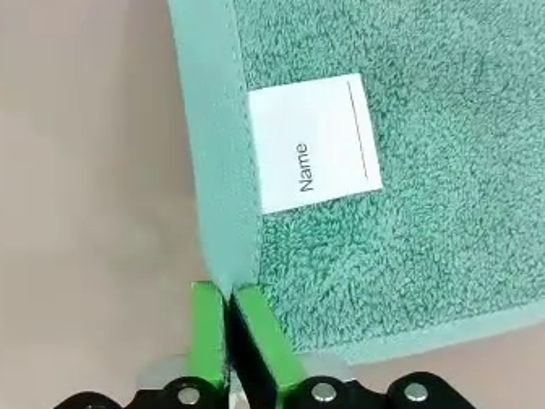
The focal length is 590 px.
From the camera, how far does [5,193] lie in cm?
19.4

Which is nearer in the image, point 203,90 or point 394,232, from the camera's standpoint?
point 203,90

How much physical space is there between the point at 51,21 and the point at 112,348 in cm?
12.4

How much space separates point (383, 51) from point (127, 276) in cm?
11.8

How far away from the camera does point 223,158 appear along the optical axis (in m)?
0.170

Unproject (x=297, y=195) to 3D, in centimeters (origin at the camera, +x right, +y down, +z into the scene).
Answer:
(0.8, -0.3, 17.9)

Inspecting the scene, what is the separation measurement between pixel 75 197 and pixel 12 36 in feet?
0.194

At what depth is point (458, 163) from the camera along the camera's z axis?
18.5 centimetres

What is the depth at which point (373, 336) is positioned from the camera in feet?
0.639

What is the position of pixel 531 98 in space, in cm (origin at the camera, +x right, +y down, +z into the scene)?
(8.7, -3.4, 18.1)

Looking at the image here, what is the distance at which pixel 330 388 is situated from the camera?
109mm

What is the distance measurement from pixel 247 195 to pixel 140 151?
0.139 ft

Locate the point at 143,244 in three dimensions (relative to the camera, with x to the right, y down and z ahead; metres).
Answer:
(-0.045, 0.014, 0.202)

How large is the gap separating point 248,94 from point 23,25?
7.7cm

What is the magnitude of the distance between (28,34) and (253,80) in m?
0.075

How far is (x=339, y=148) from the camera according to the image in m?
0.179

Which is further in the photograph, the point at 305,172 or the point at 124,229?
the point at 124,229

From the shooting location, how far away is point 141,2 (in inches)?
6.73

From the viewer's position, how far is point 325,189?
0.181m

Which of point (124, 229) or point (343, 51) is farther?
point (124, 229)

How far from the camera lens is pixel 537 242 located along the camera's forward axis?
0.639ft
